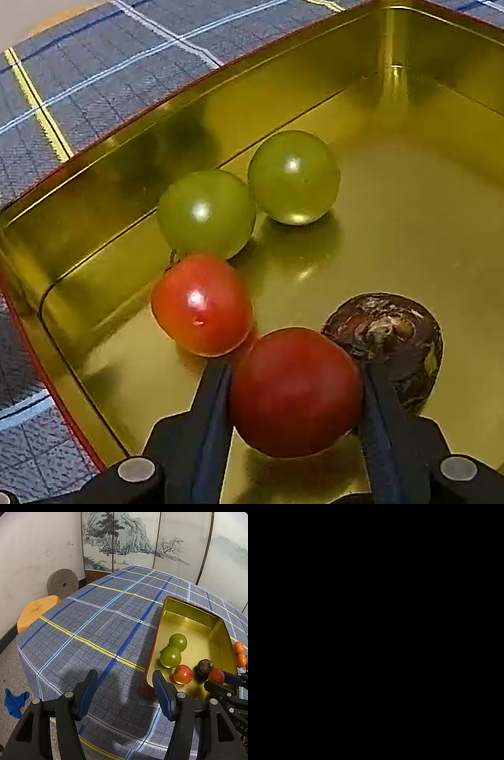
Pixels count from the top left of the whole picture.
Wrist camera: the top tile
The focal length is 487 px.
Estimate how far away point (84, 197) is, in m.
0.179
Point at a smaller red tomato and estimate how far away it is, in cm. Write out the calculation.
Position in the image: (202, 305)
Edges: (169, 337), (240, 277)
Apparent size = √((240 − 169)² + (337 − 277)²) = 93 px
True size ≈ 3.0 cm
Depth = focal length × true size ÷ apparent size = 487 × 3.0 ÷ 93 = 15.7 cm
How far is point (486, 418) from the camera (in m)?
0.143
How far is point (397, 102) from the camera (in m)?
0.245
